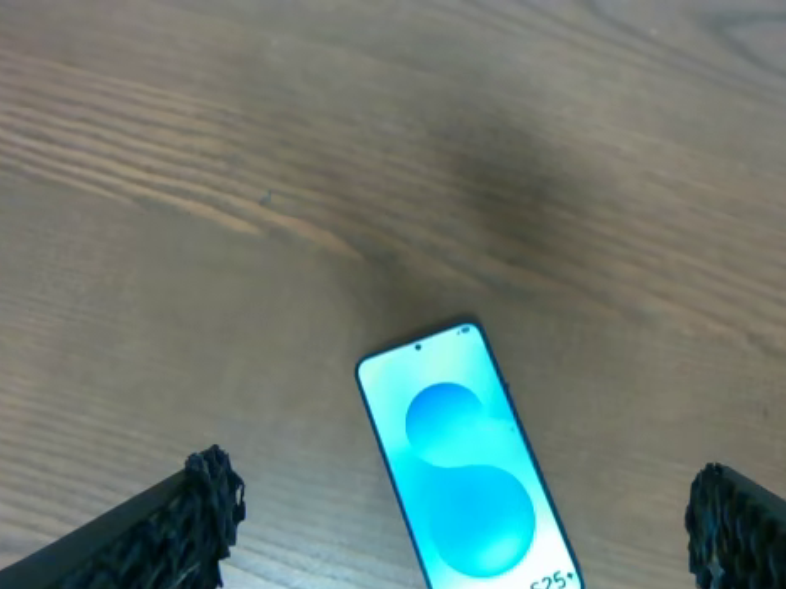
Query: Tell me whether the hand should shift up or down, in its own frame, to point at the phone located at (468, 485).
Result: Down.
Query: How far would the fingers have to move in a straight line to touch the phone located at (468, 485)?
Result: About 20.0 centimeters.
